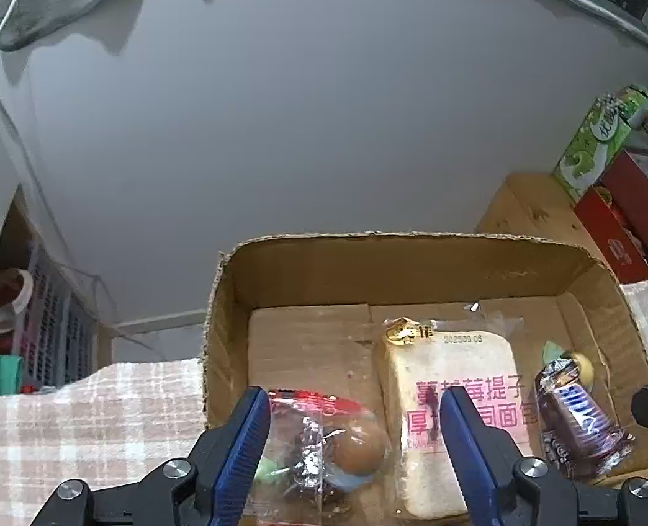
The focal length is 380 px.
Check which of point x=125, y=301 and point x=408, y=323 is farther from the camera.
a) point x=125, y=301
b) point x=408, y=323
a
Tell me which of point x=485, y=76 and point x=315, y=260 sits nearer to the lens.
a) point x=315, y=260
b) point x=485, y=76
a
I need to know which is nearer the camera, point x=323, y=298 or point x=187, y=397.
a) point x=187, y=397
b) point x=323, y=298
a
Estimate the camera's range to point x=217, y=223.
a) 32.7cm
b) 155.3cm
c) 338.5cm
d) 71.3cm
d
